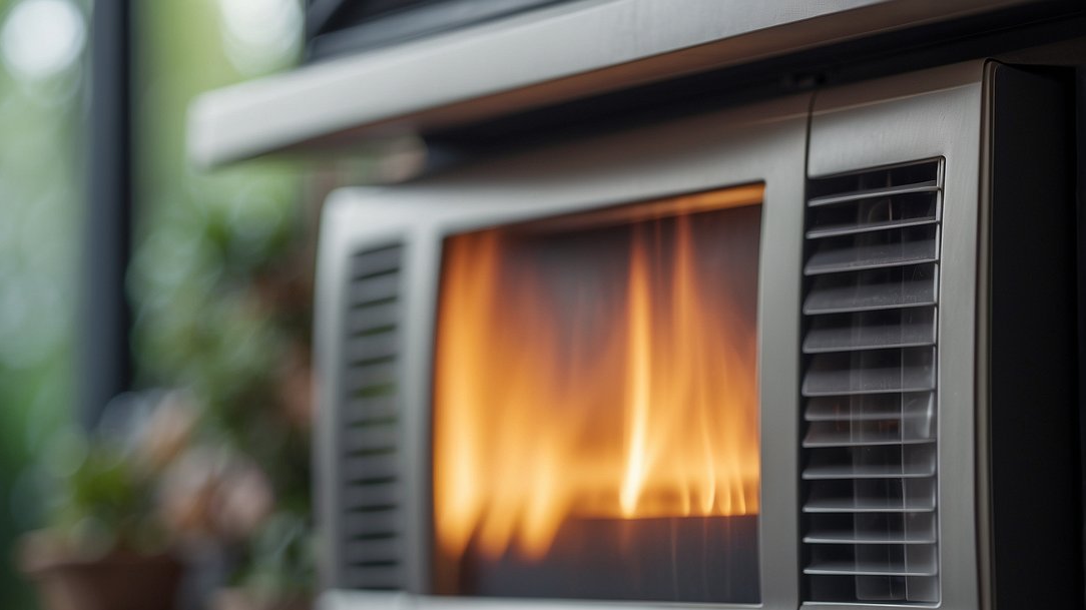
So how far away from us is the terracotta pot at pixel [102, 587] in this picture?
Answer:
1.671 meters
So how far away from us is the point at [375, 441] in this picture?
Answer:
1.513 meters
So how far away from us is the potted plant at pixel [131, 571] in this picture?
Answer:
1.676 meters
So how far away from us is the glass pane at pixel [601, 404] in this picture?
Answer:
1.385 meters
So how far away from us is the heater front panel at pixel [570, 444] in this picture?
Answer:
1.399 meters
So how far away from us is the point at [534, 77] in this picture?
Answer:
1.368 meters
